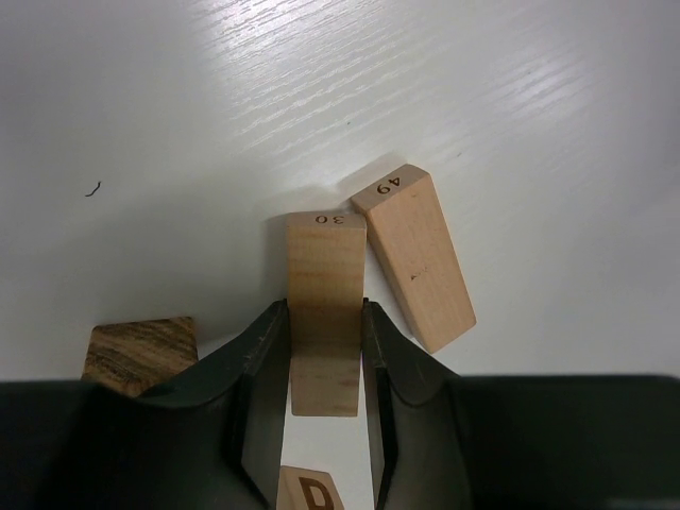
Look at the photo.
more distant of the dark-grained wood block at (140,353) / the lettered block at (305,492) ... the lettered block
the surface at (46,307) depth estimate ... 12 cm
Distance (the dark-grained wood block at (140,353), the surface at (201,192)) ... 5 cm
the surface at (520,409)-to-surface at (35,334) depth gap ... 9 cm
